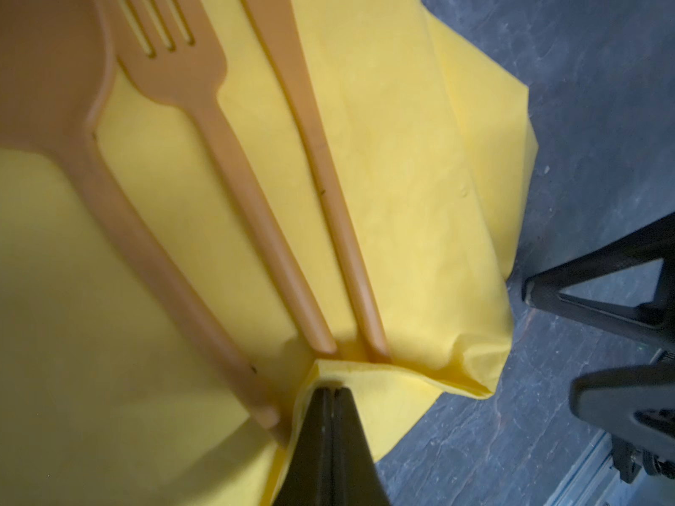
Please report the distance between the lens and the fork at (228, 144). 0.073 metres
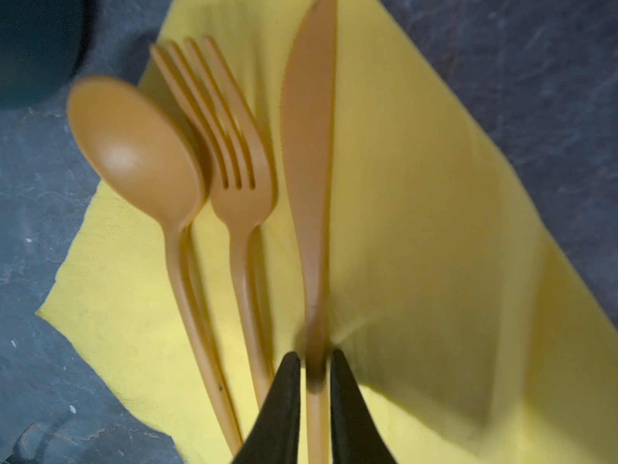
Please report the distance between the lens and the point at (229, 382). 0.119 metres
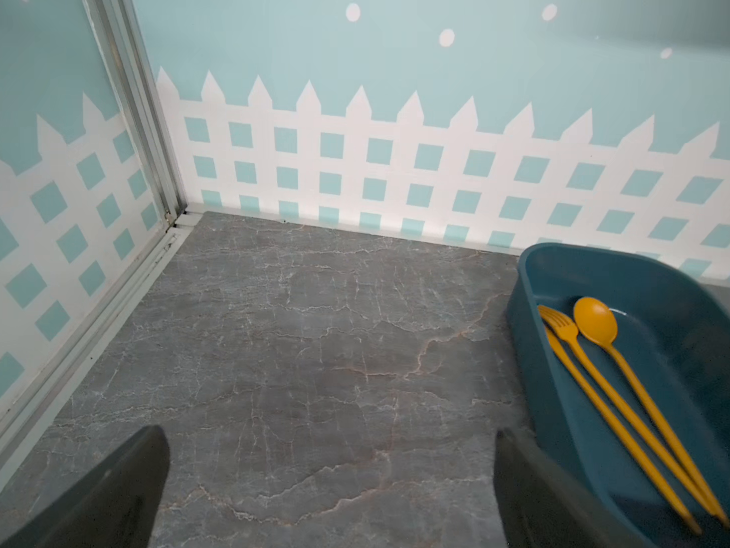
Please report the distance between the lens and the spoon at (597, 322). 0.360 metres
